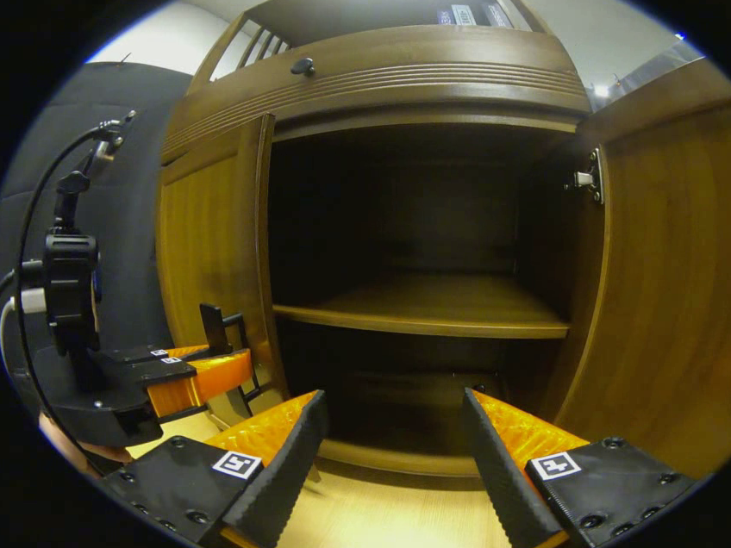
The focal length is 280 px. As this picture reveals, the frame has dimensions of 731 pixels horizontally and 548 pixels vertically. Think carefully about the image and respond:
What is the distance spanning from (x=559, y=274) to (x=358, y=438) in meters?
0.427

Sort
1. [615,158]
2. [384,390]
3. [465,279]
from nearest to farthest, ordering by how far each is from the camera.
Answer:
[615,158], [465,279], [384,390]

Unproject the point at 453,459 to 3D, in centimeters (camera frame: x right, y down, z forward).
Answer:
(12.9, 33.4, 32.7)

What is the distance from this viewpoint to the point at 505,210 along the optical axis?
49.9 cm

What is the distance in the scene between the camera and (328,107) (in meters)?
0.226

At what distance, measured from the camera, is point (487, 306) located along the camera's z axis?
0.285 metres

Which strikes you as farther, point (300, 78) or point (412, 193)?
point (412, 193)

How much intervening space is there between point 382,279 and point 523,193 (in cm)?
31.6

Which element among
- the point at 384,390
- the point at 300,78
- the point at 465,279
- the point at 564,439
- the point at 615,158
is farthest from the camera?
the point at 384,390

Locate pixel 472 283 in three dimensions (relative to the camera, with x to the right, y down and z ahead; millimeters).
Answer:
(166, 16, 405)

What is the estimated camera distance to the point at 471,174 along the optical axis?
1.667 ft

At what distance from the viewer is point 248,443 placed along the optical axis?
8.5 cm

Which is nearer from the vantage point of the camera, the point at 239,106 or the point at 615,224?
the point at 615,224

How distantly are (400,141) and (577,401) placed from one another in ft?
1.261

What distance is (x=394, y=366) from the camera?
2.127ft

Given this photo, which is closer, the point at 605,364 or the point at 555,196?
the point at 605,364

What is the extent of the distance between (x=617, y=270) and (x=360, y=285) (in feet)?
1.105

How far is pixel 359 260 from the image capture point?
0.625 meters

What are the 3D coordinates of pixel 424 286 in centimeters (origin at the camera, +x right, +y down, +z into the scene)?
(8.6, 2.1, 39.5)

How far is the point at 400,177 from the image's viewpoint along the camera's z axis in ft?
1.833

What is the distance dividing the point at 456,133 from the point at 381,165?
326mm

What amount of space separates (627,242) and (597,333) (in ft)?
0.283

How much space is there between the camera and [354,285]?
16.40 inches
